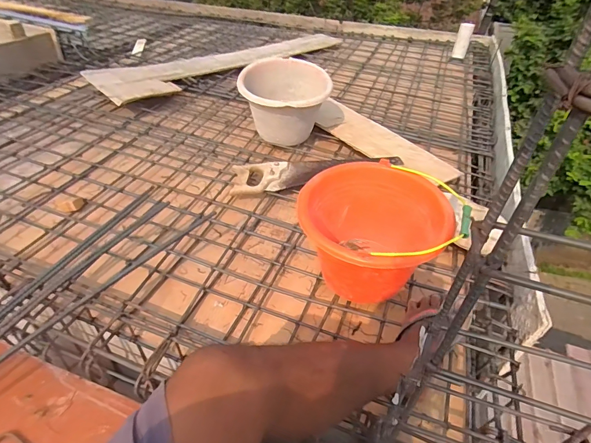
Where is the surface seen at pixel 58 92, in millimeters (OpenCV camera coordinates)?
(-891, -484, 1404)

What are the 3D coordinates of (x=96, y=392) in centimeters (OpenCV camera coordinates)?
(-33.1, 28.3, 62.2)

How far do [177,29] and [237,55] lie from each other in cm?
62.2

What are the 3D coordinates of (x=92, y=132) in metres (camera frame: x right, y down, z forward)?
(-0.651, -0.285, 1.198)

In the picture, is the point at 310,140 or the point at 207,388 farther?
the point at 310,140

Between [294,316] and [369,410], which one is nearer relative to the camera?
[369,410]

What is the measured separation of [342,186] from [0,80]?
138.7cm

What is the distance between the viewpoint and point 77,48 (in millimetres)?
1663

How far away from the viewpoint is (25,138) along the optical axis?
44.46 inches

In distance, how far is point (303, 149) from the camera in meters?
1.214

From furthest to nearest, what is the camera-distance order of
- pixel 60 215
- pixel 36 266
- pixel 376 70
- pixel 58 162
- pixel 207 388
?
pixel 376 70 → pixel 58 162 → pixel 60 215 → pixel 36 266 → pixel 207 388

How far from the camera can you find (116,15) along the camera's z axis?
2.221 metres

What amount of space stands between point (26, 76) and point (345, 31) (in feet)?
5.270

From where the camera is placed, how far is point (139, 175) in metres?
1.053

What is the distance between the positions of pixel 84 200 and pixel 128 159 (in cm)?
22.7

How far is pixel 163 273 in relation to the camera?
2.623 feet

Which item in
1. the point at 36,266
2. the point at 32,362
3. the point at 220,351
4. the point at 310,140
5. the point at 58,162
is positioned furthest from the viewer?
the point at 310,140

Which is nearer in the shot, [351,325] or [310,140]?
[351,325]

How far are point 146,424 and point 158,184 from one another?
778 millimetres

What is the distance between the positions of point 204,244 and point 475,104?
129.6cm

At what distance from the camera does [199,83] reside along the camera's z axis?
1495 mm

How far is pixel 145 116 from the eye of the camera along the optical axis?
1292 mm

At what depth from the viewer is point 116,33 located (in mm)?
2017
